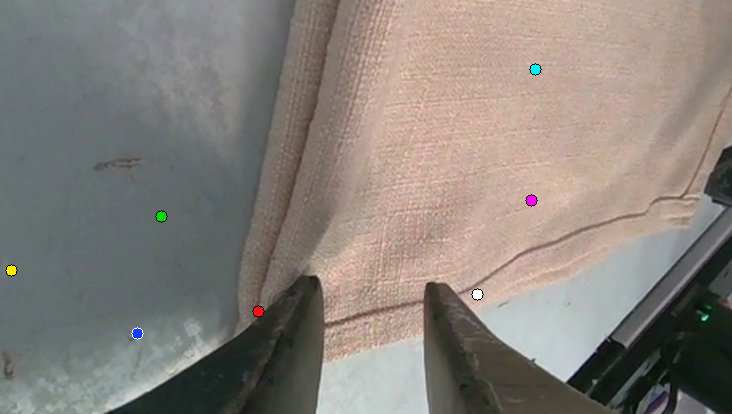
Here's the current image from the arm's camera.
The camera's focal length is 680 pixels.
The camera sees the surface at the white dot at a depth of 8.1 inches.
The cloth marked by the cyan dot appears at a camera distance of 6.8 inches.
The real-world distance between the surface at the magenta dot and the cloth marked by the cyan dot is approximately 1.8 inches.
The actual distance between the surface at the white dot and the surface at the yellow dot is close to 5.3 inches.
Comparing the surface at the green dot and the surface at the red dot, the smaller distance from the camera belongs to the surface at the green dot.
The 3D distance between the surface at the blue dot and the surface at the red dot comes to 1.0 inches.
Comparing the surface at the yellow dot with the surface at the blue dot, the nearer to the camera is the surface at the yellow dot.
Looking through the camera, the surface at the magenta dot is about 8.0 inches away.
